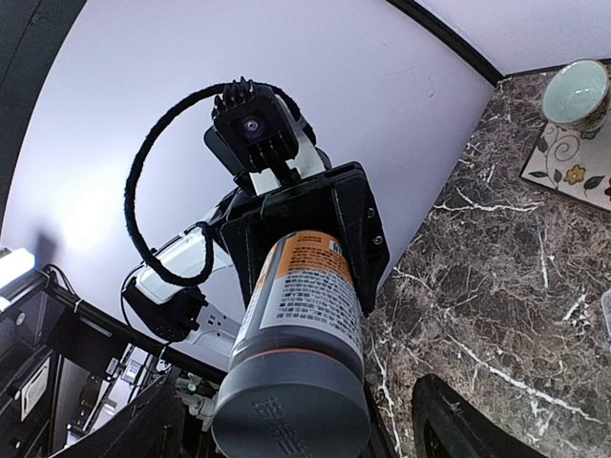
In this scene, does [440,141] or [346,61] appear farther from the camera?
[440,141]

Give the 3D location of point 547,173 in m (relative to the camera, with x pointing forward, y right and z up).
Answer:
(0.378, 0.369, 0.084)

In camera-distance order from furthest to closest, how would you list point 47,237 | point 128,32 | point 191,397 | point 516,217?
point 191,397 > point 47,237 > point 128,32 > point 516,217

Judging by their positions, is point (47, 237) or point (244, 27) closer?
point (244, 27)

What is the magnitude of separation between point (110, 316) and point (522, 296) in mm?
864

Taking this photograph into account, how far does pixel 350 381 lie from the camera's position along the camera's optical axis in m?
0.093

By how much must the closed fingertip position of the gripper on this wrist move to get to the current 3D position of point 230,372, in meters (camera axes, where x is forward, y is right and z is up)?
(0.007, -0.022, 0.004)

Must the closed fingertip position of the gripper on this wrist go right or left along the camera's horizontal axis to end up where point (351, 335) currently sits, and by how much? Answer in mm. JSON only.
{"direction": "right", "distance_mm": 20}

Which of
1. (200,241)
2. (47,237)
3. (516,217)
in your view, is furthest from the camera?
(47,237)

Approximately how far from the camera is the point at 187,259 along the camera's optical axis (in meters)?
0.362

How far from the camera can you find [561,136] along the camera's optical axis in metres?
0.370

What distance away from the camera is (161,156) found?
638 mm

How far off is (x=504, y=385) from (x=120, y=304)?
2.479 ft

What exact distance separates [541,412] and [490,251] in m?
0.265

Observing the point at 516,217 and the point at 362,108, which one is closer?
the point at 516,217

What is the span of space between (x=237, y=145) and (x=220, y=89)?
0.115 ft

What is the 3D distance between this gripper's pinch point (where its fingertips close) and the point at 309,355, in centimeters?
1.4

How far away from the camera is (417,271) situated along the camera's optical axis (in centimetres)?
61.0

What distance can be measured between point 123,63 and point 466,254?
0.776 m

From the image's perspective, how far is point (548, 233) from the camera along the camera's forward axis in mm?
354

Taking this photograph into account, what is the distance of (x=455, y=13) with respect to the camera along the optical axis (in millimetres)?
533

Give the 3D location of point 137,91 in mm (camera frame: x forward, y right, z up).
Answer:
(597, -338, 296)

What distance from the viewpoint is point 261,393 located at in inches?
3.29

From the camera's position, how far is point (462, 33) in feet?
1.919

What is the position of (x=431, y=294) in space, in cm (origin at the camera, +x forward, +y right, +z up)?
(53.7, 23.9, -11.4)

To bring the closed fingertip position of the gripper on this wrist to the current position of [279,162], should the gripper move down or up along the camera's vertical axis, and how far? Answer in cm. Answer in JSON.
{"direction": "up", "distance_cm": 9.2}

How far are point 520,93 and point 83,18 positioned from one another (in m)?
0.967
